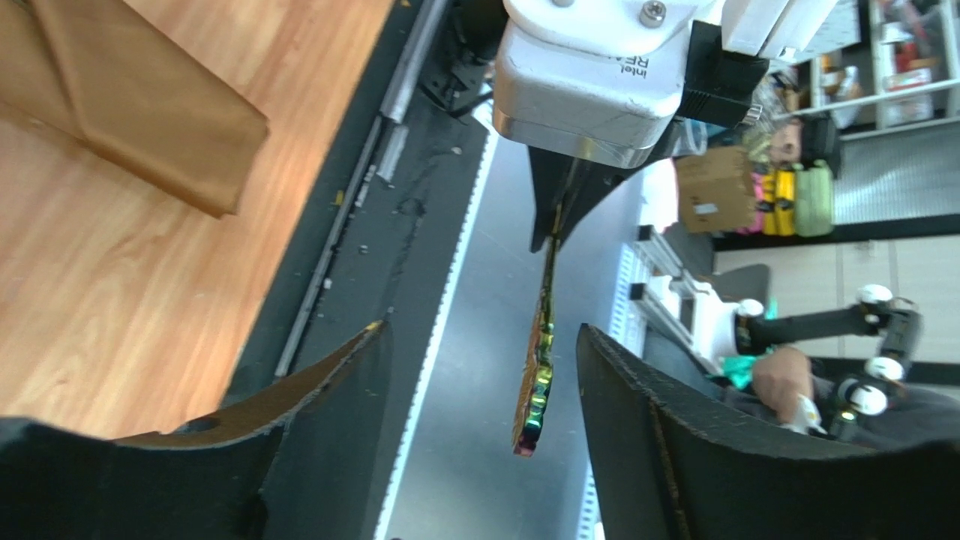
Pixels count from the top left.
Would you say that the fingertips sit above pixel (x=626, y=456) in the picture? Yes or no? Yes.
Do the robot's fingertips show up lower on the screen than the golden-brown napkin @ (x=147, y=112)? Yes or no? Yes.
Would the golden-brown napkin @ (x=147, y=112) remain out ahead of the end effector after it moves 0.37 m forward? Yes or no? No
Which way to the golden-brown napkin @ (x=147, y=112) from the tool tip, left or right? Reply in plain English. Confirmed: left.
